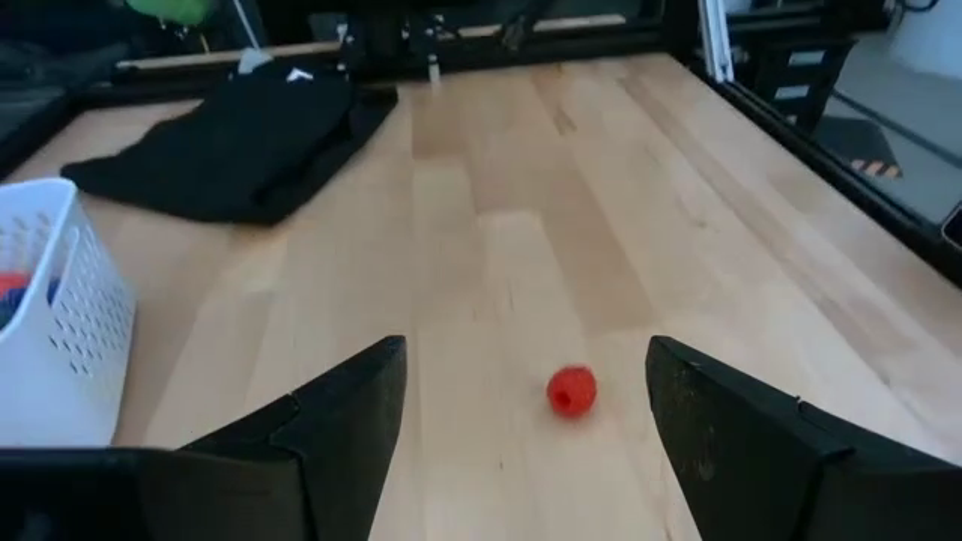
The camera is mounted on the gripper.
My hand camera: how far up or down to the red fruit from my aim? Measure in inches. down: 3.0 inches
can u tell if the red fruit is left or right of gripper right
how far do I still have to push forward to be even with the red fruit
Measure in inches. approx. 4.0 inches
